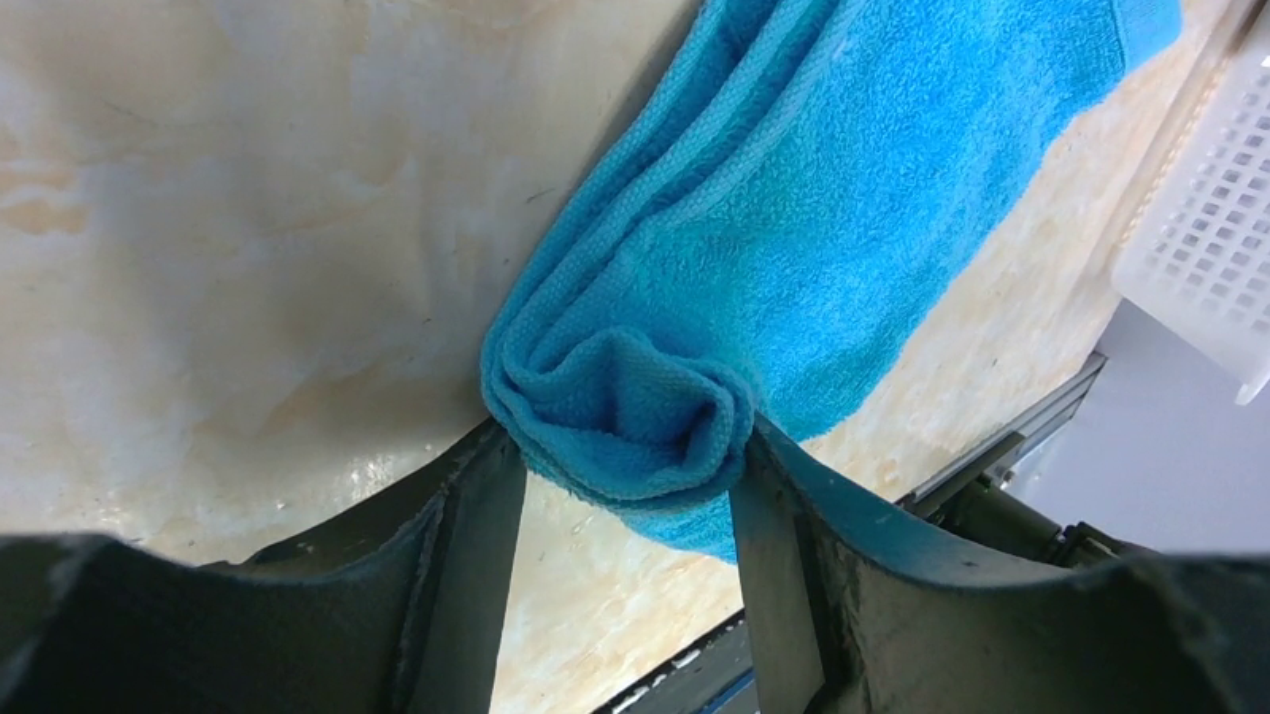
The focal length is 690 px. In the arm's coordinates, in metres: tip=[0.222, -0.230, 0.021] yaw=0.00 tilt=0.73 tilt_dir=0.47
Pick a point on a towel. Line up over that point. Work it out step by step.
Towel: at (770, 229)
Where the gripper would land: (620, 422)
Error right in the picture ~ 0.040 m
Error up in the picture ~ 0.035 m
Picture right, in the arm's axes = (cos(yaw), sin(yaw)) = (cos(0.00), sin(0.00)) = (1.000, 0.000)
Picture up, in the arm's axes = (-sin(yaw), cos(yaw)) = (0.000, 1.000)
Move = error right * picture right + error up * picture up = 0.040 * (1.000, 0.000) + 0.035 * (0.000, 1.000) = (0.040, 0.035) m
Goal = tip + move = (0.222, -0.230) + (0.040, 0.035) = (0.262, -0.195) m
Length of the move = sqrt(0.040**2 + 0.035**2) = 0.053 m
Already lined up (within 0.02 m)? 0.053 >= 0.02, so no
